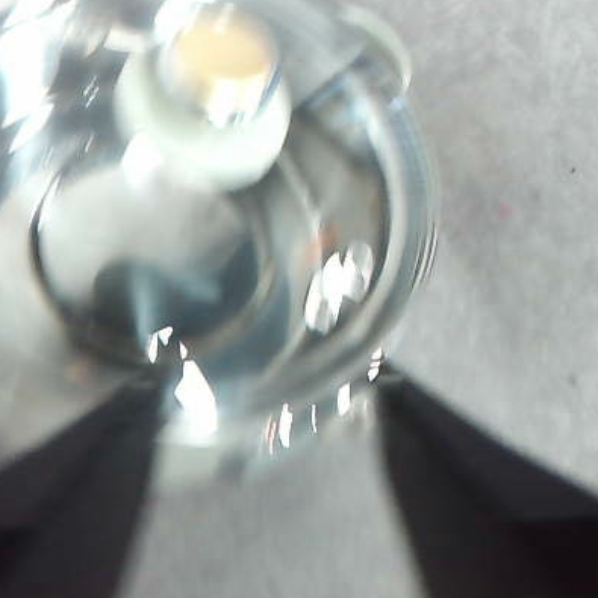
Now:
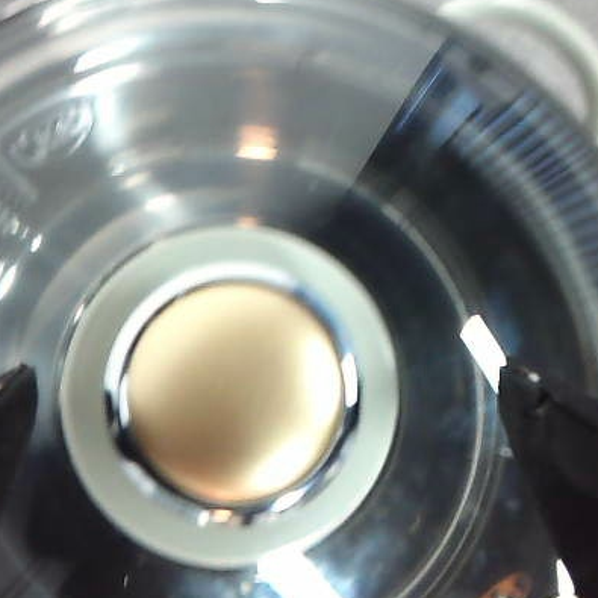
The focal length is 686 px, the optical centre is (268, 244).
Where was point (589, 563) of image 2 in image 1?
on the gripper
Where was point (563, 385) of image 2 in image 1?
on the gripper
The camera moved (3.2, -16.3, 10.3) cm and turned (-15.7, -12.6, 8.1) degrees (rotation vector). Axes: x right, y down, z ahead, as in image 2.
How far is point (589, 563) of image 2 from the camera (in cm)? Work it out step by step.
Same point in image 1: it moves with the camera, so can't triangulate
Estimated depth ≈ 10.3 cm
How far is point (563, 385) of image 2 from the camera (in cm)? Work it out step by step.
Same point in image 1: it moves with the camera, so can't triangulate
Estimated depth ≈ 11.6 cm
